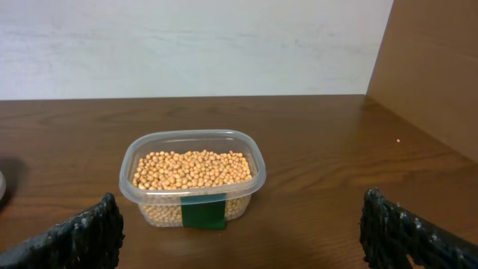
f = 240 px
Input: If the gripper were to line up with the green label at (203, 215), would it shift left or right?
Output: Aligning the TCP with the green label at (203, 215) requires a shift to the left.
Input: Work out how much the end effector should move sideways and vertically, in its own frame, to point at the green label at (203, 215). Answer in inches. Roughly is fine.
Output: The sideways and vertical offset from the gripper's axis to the green label at (203, 215) is 1 inch to the left and 5 inches down.
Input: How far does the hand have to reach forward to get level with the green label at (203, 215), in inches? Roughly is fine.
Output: The green label at (203, 215) lies ahead of the gripper tips, along the gripper axis, by 5 inches.
